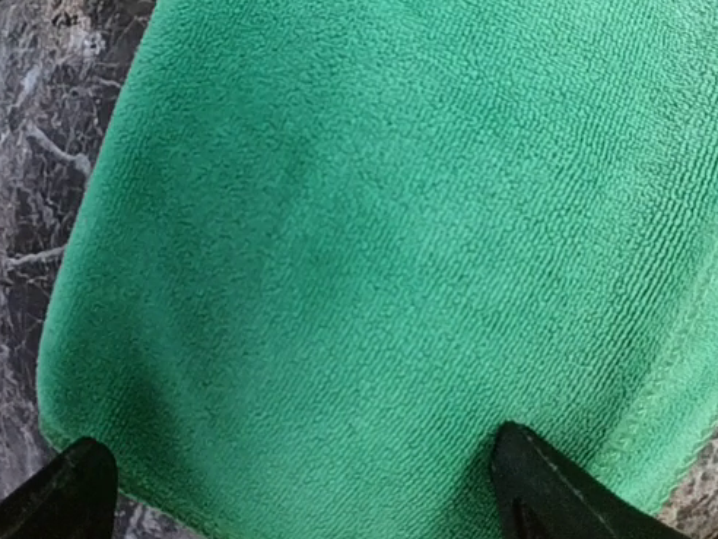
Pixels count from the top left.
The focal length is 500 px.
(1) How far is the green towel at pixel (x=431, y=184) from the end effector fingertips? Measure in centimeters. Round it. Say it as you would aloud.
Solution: Six centimetres.
